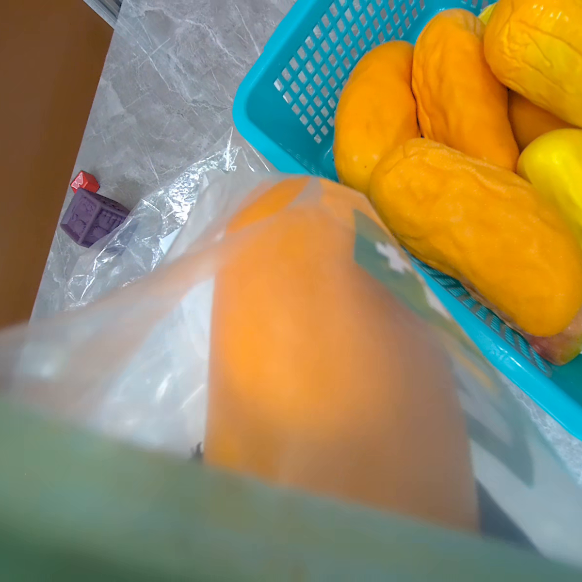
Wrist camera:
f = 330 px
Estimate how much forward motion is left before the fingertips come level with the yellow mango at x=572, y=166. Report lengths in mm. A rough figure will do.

146mm

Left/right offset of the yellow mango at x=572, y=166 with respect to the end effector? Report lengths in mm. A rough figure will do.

Right 149mm

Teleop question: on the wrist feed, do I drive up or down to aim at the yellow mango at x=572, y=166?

Up

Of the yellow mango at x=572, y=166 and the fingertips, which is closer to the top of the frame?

The yellow mango at x=572, y=166

